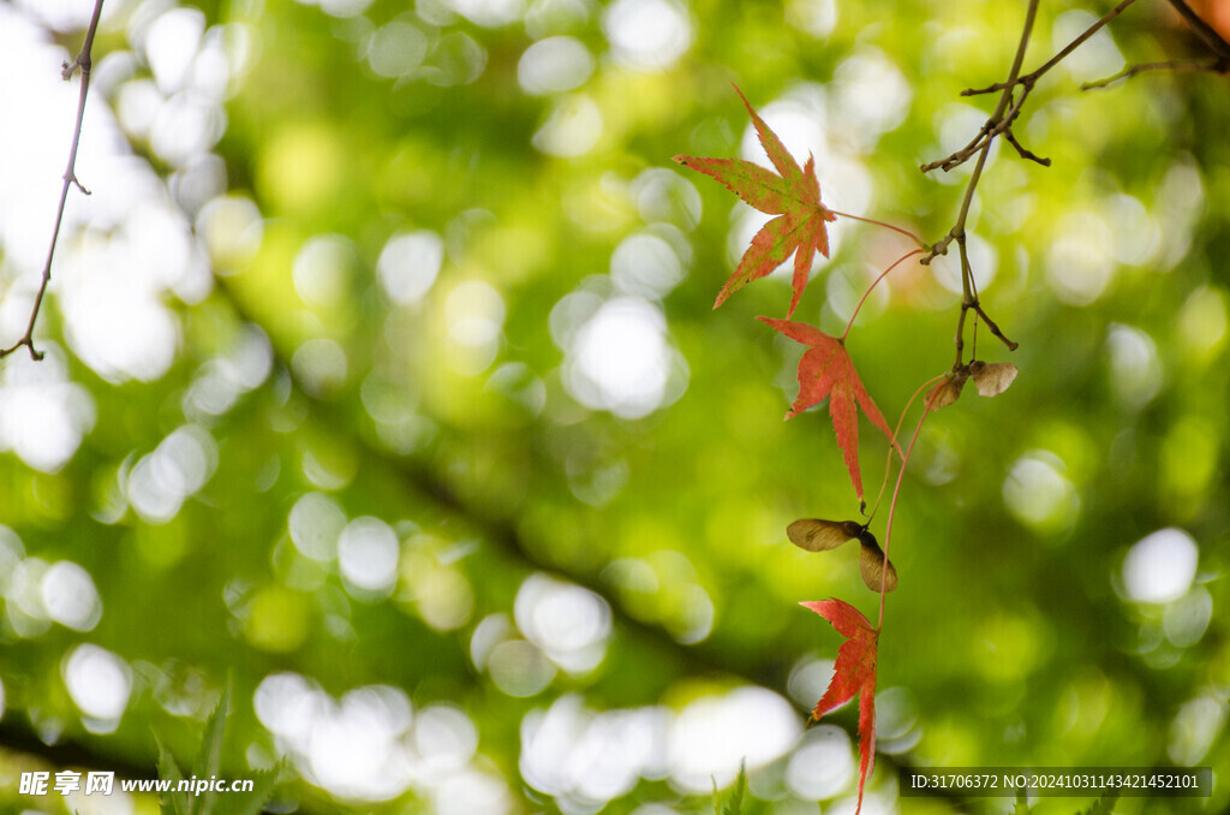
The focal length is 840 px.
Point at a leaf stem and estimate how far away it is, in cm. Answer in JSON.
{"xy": [893, 507], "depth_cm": 18.0}
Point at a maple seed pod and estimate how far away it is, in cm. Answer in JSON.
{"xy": [839, 536], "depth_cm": 18.3}
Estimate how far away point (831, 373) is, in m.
0.204
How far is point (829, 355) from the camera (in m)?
0.204
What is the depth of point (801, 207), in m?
0.196
